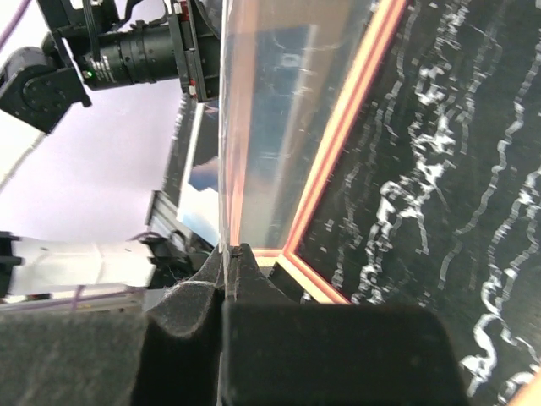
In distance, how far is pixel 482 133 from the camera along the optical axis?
371 millimetres

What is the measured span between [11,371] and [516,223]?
400mm

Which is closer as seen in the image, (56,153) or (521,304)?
(521,304)

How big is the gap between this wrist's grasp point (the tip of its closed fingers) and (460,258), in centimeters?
31.2

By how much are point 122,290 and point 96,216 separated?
18.1 centimetres

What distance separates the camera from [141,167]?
85.2 centimetres

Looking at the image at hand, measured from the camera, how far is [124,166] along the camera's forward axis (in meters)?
0.83

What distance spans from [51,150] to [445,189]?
0.72m

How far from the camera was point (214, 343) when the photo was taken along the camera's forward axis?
84 mm

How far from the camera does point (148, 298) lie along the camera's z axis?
0.84 meters

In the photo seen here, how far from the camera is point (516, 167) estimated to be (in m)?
0.35

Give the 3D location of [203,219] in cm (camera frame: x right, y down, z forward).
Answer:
(-13.7, 3.3, 73.4)

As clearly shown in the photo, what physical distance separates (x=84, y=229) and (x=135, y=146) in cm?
22.6

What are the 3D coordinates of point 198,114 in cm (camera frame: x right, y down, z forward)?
(-15.5, -18.8, 77.6)

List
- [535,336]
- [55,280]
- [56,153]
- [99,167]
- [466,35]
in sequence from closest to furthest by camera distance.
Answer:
[535,336]
[466,35]
[55,280]
[56,153]
[99,167]

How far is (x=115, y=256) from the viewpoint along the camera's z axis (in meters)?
0.54

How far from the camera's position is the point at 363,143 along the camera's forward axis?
1.545 ft

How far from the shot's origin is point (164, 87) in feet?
2.65

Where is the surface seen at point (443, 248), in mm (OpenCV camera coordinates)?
(180, 47, 391)

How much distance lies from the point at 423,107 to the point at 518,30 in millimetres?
105

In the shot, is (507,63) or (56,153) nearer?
(507,63)

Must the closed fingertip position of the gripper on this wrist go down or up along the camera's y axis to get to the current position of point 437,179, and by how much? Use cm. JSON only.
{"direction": "up", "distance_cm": 4.4}

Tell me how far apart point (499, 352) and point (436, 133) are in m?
0.22

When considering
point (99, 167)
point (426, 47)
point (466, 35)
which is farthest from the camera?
point (99, 167)

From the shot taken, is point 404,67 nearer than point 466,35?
No

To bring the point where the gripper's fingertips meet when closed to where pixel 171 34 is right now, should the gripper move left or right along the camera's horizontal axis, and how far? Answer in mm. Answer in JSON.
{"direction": "left", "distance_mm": 83}

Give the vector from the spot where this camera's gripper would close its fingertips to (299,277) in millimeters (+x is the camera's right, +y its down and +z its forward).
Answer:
(56, 85, 362)
